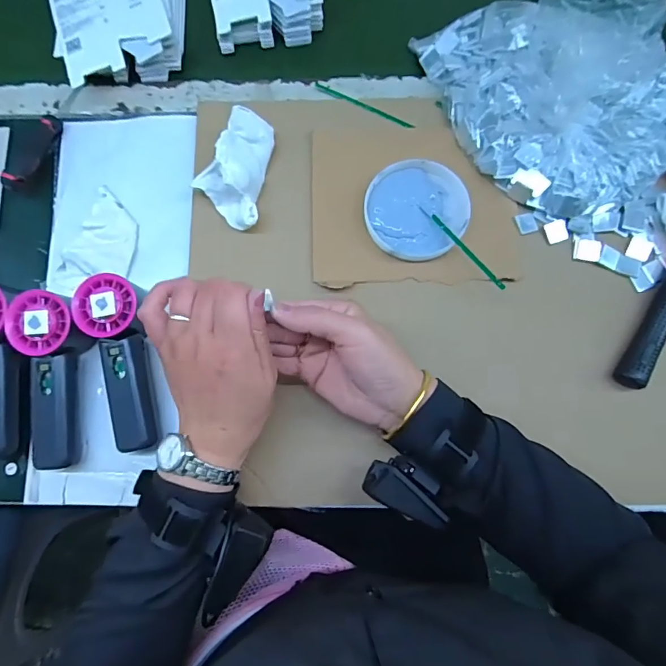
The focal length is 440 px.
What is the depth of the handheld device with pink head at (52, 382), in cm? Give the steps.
Edge pixels: (33, 289), (61, 468)
Physical size ≈ 16.3 cm
Size in pixels = √((61 − 33)² + (468 − 289)²) = 181 px
Distance = focal length × physical size ÷ size in pixels = 440 × 16.3 ÷ 181 = 39.6 cm
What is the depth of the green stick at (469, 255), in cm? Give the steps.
Edge pixels: (431, 215), (504, 289)
Physical size ≈ 9.7 cm
Size in pixels = √((504 − 431)² + (289 − 215)²) = 104 px
Distance = focal length × physical size ÷ size in pixels = 440 × 9.7 ÷ 104 = 41.0 cm
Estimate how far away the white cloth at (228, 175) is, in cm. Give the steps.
Edge pixels: (268, 123), (219, 214)
Physical size ≈ 10.2 cm
Size in pixels = √((268 − 219)² + (214 − 123)²) = 103 px
Distance = focal length × physical size ÷ size in pixels = 440 × 10.2 ÷ 103 = 43.6 cm
